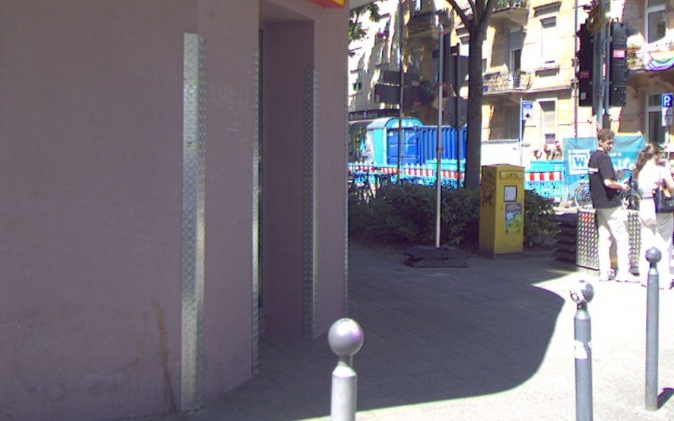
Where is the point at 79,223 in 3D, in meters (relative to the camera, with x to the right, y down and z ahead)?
(-1.29, 0.06, 4.03)

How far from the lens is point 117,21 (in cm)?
403

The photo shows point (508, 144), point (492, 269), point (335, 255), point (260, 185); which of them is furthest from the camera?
point (508, 144)

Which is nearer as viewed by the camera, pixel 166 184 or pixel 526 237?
pixel 166 184

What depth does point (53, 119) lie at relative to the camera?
12.9 feet

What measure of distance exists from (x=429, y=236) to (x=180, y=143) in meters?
7.72

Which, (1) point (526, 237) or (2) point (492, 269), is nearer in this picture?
(2) point (492, 269)

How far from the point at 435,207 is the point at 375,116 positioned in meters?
26.3

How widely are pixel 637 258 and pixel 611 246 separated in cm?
37

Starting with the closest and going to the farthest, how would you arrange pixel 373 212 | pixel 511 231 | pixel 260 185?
pixel 260 185, pixel 511 231, pixel 373 212

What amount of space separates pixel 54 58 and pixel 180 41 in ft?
2.41

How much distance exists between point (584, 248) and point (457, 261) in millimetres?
1583

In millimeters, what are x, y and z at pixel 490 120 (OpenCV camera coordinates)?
(7381, -4169, 37370)

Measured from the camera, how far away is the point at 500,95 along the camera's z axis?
36228 millimetres

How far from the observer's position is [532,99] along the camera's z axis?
30871 mm

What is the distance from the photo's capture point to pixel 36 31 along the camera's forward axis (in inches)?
153

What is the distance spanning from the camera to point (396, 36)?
149ft

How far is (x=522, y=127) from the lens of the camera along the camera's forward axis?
101 feet

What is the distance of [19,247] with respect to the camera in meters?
3.92

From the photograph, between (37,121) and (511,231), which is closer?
(37,121)

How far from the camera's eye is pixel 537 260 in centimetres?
1054

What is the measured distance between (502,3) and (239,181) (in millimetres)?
30803

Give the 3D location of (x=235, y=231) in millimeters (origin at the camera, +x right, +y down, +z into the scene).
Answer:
(-746, 143, 5918)
